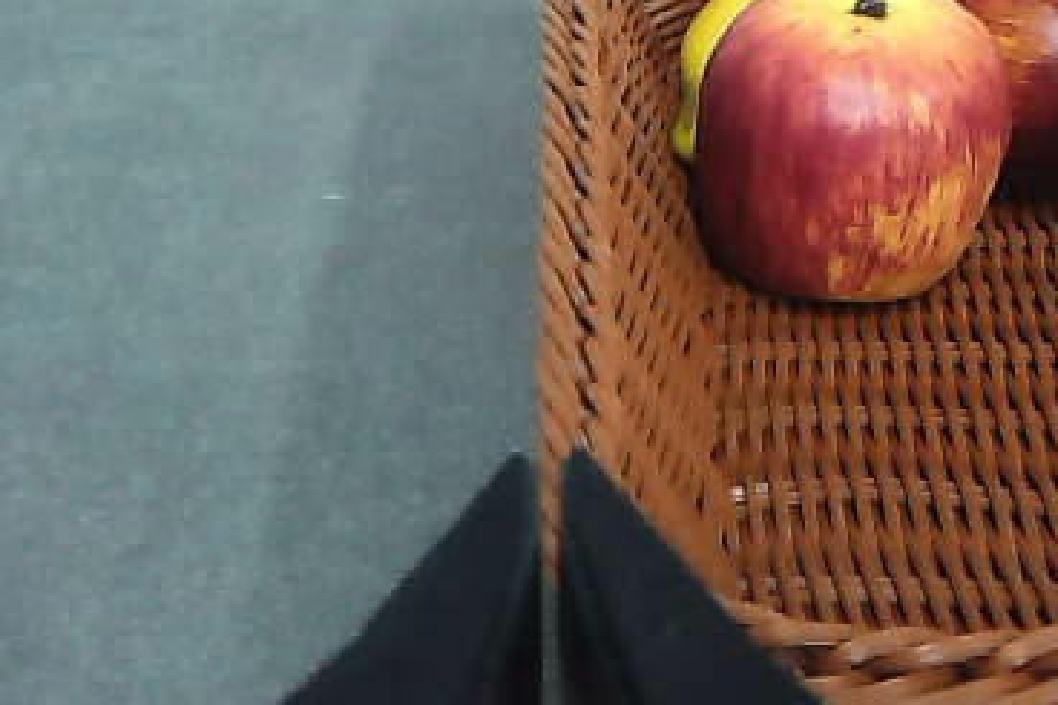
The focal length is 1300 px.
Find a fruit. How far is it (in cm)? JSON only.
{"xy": [858, 116], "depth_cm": 27.6}
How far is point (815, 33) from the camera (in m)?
0.287
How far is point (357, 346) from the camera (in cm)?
32.0
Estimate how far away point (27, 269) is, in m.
0.348
